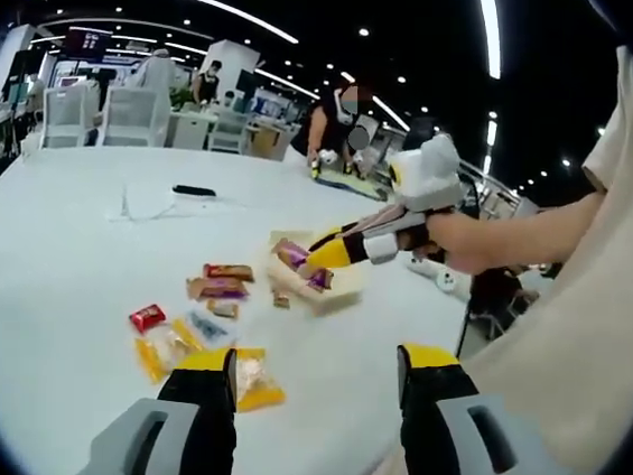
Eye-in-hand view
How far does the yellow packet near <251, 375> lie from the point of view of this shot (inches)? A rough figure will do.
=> 8 in
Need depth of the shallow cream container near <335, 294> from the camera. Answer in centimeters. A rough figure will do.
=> 40 cm
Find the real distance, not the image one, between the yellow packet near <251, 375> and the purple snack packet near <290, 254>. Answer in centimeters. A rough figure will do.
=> 14 cm
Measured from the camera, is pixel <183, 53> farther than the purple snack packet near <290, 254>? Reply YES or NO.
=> YES
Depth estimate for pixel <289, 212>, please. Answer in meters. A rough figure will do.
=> 0.69 m
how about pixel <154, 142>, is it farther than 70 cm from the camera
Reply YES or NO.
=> YES
